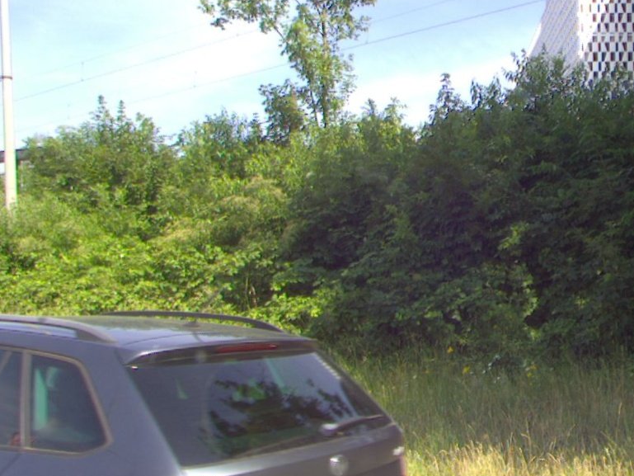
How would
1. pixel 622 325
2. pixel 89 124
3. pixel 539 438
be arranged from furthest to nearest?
pixel 89 124
pixel 622 325
pixel 539 438

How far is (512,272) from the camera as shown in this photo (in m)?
11.4

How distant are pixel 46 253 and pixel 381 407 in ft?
51.5

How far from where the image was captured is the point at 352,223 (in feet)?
48.0

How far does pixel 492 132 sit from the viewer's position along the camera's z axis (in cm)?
1460

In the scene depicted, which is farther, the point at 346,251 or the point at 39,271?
the point at 39,271

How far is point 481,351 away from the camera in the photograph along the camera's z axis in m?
10.5

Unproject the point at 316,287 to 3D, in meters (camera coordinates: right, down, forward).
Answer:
(0.01, 0.78, 13.36)

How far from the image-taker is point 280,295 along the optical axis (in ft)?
45.6

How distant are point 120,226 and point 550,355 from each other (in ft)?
44.3

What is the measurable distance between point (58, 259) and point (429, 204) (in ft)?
29.1

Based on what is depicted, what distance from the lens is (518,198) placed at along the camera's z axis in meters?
12.0

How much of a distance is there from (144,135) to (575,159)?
1401 centimetres

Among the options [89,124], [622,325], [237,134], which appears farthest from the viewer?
[89,124]

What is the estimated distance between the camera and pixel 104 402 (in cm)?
288

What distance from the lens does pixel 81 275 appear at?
1643 cm

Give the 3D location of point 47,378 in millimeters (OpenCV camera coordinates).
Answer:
(-943, 485, 3046)

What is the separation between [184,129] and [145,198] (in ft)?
7.18

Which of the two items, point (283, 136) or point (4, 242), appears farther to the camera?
point (283, 136)

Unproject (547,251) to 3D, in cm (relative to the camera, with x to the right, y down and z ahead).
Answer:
(327, 17, 1118)

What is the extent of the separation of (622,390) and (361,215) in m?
6.36

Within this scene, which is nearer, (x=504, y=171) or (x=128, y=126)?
(x=504, y=171)

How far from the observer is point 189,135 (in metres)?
24.5
